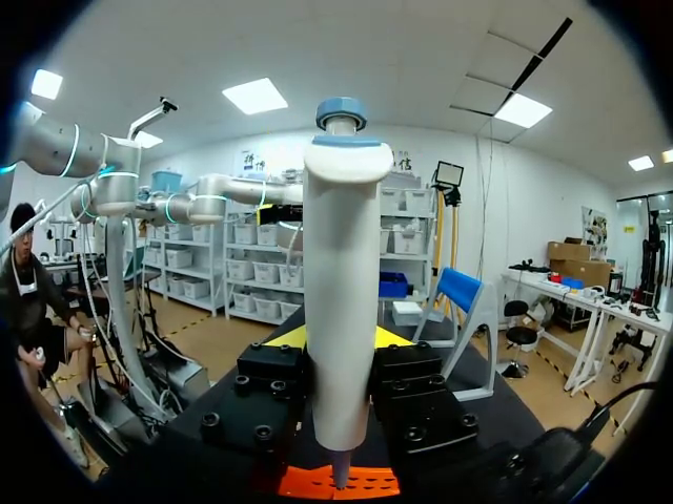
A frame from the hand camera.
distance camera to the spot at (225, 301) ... 2481 mm
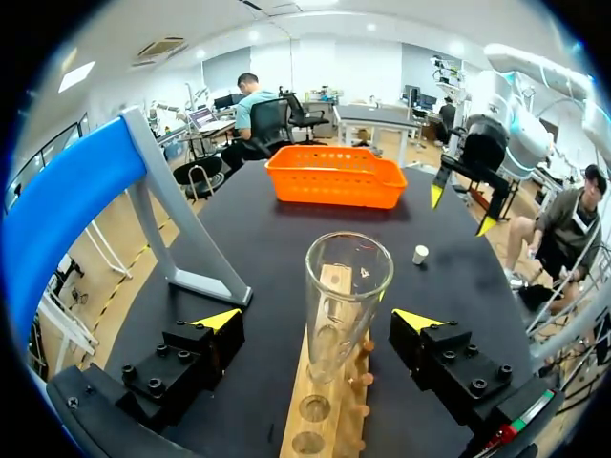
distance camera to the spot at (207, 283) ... 270 mm
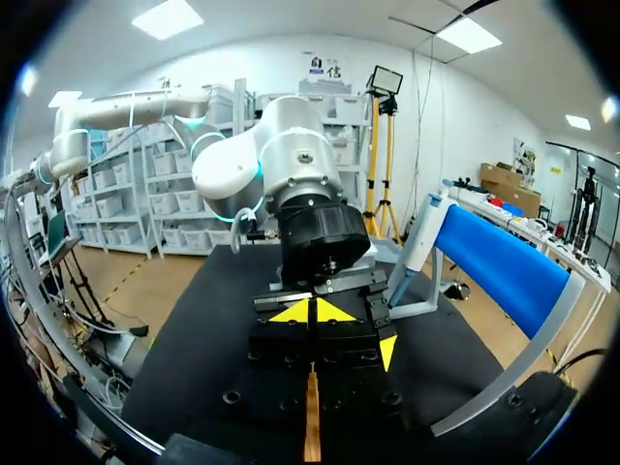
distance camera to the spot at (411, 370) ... 260 mm
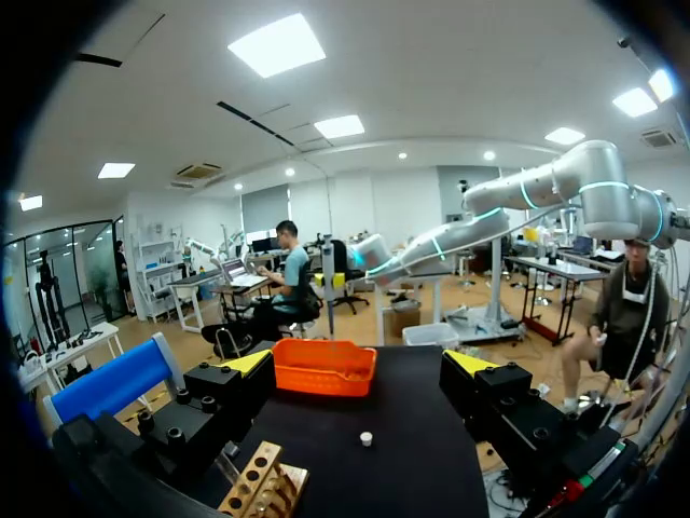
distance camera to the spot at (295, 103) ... 1951 mm
